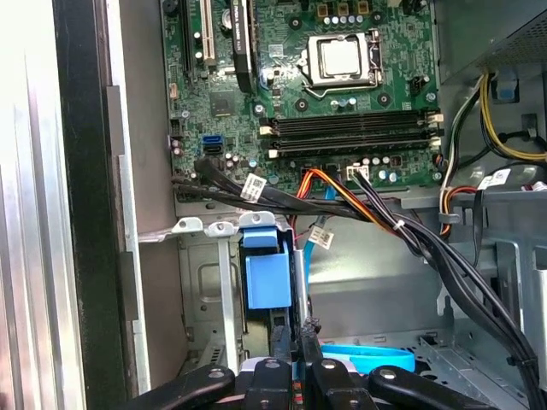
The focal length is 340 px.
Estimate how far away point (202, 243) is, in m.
0.318
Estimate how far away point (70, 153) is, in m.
0.146
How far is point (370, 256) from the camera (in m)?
0.324
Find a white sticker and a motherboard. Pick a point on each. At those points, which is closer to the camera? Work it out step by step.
White sticker: pixel (255, 184), depth: about 23.3 cm
Motherboard: pixel (285, 87), depth: about 30.4 cm
Depths: 23.3 < 30.4
Closer to the camera: white sticker
